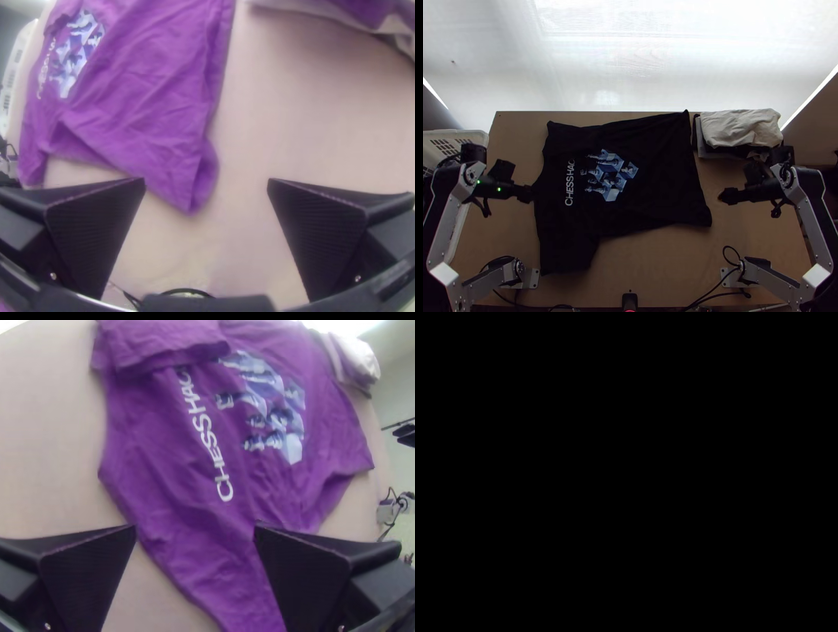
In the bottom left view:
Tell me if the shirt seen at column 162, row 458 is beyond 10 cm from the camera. yes
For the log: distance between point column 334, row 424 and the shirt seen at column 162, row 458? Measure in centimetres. 42.2 cm
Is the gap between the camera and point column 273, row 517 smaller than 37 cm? yes
